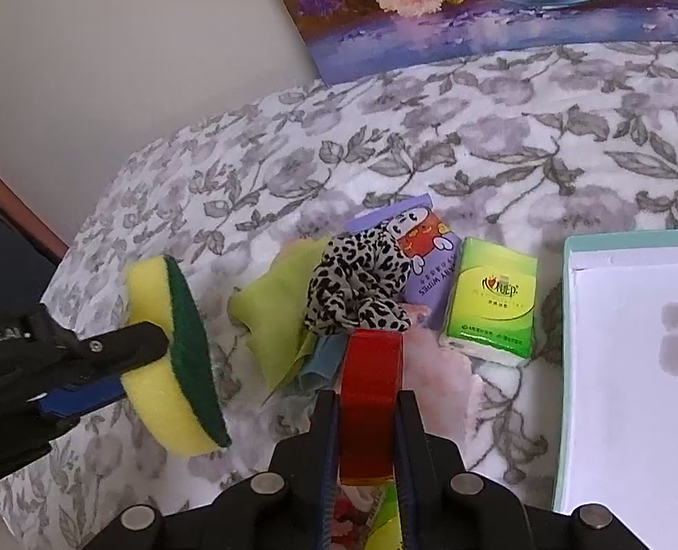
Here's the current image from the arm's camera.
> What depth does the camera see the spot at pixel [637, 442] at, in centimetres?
15.9
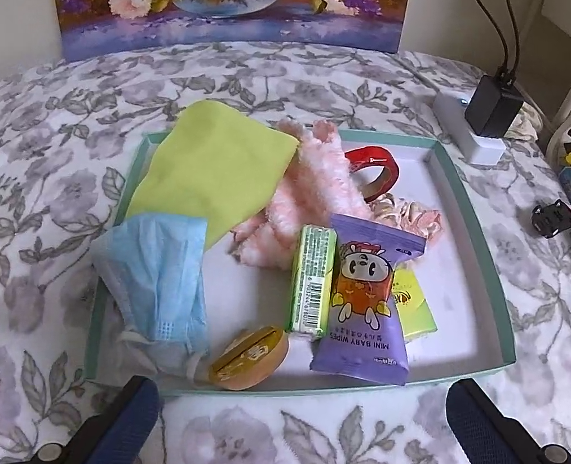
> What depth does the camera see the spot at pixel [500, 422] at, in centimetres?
6.7
